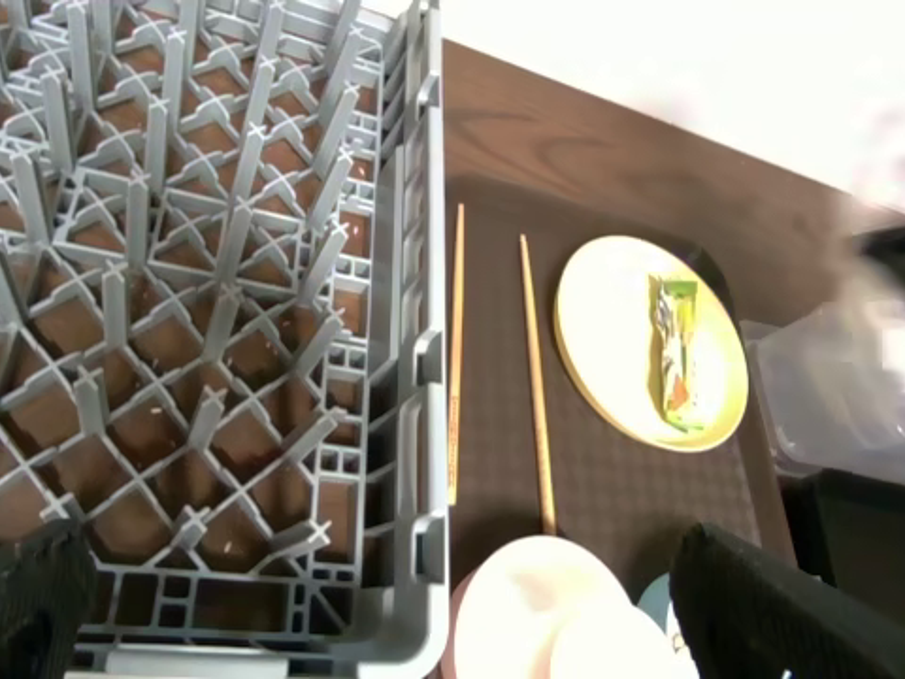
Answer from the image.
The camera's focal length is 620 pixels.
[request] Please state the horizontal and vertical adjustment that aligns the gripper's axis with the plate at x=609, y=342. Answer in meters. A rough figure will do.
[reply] It's 0.19 meters right and 0.14 meters down.
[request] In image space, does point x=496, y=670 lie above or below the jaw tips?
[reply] In the frame, point x=496, y=670 is below the jaw tips.
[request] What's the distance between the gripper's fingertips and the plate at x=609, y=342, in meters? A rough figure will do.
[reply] Around 0.44 meters, I'd say.
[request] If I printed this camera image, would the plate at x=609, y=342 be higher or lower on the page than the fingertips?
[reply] The plate at x=609, y=342 is higher in the camera image.
